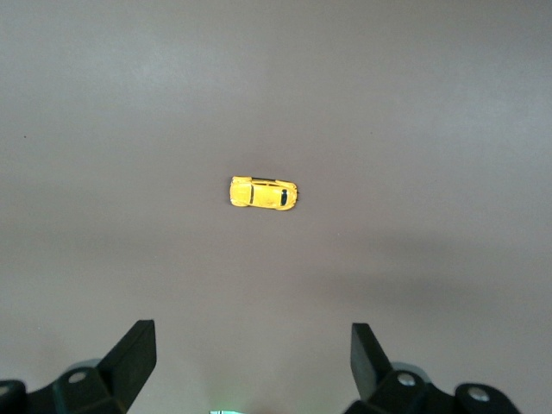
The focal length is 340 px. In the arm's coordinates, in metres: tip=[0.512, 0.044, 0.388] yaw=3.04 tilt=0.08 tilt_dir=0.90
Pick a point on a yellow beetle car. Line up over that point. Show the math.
Yellow beetle car: at (274, 194)
Spot straight below the gripper: (278, 205)
Error right in the image ≈ -0.006 m
Error up in the image ≈ 0.018 m
Image right, in the arm's axes = (cos(yaw), sin(yaw)) = (cos(3.04), sin(3.04)) = (-0.995, 0.101)
Image up, in the arm's axes = (-sin(yaw), cos(yaw)) = (-0.101, -0.995)
Move = error right * image right + error up * image up = -0.006 * (-0.995, 0.101) + 0.018 * (-0.101, -0.995) = (0.004, -0.019) m
New position = tip + move = (0.512, 0.044) + (0.004, -0.019) = (0.516, 0.025) m
Distance to move = sqrt(0.004^2 + (-0.019)^2) = 0.019 m
Lined up before the move (within 0.02 m)? 0.019 < 0.02, so yes
